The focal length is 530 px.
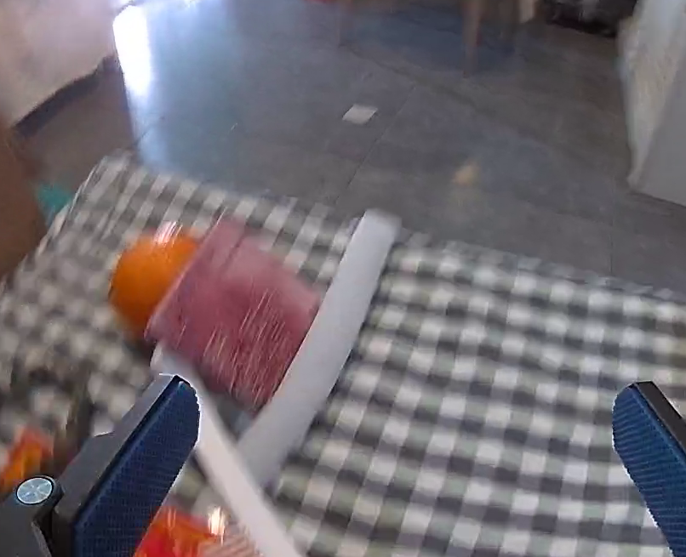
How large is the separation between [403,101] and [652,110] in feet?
2.252

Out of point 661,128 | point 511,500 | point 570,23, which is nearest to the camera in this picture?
point 511,500

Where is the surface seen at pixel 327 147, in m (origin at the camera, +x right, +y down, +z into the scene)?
(-0.042, -0.321, 1.266)

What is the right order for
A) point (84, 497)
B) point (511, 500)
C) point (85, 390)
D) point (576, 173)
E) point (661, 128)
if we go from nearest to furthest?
1. point (84, 497)
2. point (511, 500)
3. point (85, 390)
4. point (661, 128)
5. point (576, 173)

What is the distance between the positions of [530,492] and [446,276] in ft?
0.392

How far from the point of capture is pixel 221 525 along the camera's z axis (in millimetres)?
177

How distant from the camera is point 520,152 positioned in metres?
1.255

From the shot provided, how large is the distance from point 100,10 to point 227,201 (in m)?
1.495

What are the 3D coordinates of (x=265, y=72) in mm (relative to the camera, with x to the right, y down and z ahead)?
(-257, -639, 1553)

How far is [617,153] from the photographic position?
1.264m

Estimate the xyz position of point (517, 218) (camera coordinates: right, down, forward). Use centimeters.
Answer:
(37.3, -12.6, 108.3)

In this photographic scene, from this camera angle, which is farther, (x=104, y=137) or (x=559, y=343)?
(x=104, y=137)

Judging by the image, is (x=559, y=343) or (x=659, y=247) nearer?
(x=559, y=343)

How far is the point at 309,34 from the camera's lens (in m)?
1.749

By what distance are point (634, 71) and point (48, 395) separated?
1.761 m

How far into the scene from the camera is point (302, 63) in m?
1.594

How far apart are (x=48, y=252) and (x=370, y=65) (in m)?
1.479

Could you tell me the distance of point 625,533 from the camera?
0.177 metres

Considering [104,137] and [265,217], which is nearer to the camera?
[265,217]

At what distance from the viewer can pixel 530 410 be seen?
220 millimetres

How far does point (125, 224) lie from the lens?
296mm

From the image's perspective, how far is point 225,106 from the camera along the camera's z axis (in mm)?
1414

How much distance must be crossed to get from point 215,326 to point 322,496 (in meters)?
0.081
